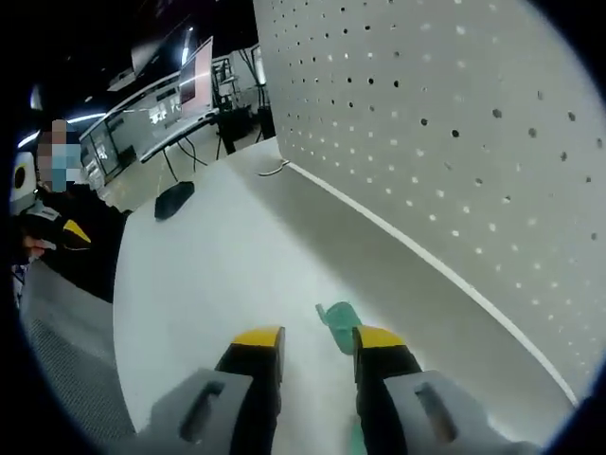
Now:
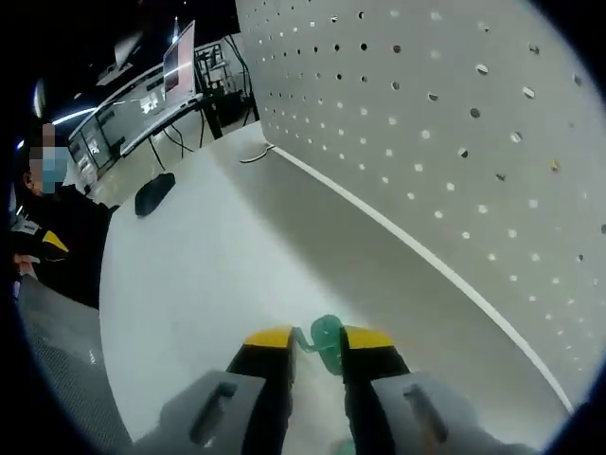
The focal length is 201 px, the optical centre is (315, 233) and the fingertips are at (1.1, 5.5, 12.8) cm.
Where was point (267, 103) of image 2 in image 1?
[284, 123]
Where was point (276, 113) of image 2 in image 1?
[293, 132]
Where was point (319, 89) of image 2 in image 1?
[334, 113]
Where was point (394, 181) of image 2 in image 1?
[396, 191]
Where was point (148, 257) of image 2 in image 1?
[169, 256]
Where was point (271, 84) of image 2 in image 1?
[290, 106]
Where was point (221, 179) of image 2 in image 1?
[240, 189]
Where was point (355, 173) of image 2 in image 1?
[363, 186]
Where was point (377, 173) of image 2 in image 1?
[382, 186]
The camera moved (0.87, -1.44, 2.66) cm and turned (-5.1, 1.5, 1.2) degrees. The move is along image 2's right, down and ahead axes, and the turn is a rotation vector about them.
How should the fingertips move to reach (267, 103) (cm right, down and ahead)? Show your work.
In image 1: (284, 123)
Lens distortion: too large to triangulate
Depth by eye ≈ 22.9 cm
Right of the camera ≈ -6.5 cm
Down from the camera ≈ -17.8 cm
From the fingertips = (right, down, depth) − fingertips = (-6.5, -17.8, 22.9) − (1.1, 5.5, 12.8) = (-7.6, -23.3, 10.1) cm
Between the fingers? no
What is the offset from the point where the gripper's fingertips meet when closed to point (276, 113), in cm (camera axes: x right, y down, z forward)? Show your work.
In image 1: (293, 132)
Lens distortion: too large to triangulate
Depth by eye ≈ 22.5 cm
Right of the camera ≈ -5.0 cm
Down from the camera ≈ -15.6 cm
From the fingertips = (right, down, depth) − fingertips = (-5.0, -15.6, 22.5) − (1.1, 5.5, 12.8) = (-6.1, -21.1, 9.7) cm
Between the fingers? no
